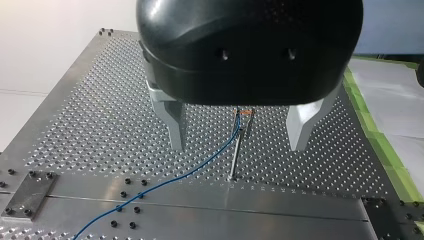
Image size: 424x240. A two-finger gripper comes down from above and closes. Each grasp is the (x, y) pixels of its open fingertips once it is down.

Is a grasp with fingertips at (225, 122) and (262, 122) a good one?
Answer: Yes

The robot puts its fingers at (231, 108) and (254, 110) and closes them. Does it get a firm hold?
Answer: No

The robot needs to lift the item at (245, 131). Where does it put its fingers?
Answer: [[229, 121], [258, 124]]

